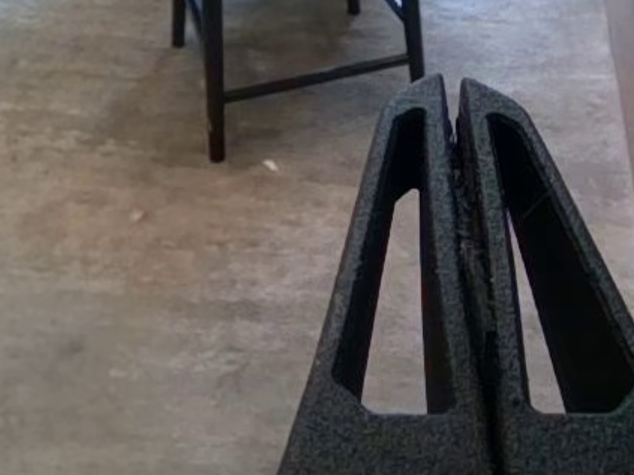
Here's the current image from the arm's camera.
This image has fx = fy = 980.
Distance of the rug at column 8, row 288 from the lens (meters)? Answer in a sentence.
The distance from the camera to the rug at column 8, row 288 is 1.554 meters.
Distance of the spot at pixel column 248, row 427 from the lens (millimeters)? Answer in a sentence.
Measured from the camera, the spot at pixel column 248, row 427 is 1366 millimeters away.
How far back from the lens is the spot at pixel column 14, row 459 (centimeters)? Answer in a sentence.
The range from the camera to the spot at pixel column 14, row 459 is 134.7 centimeters.
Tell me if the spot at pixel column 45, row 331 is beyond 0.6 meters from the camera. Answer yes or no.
yes
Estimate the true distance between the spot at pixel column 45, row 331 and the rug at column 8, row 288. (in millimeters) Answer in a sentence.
Between the spot at pixel column 45, row 331 and the rug at column 8, row 288, the distance is 116 millimeters.
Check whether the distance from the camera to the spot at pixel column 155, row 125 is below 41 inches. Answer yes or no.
no
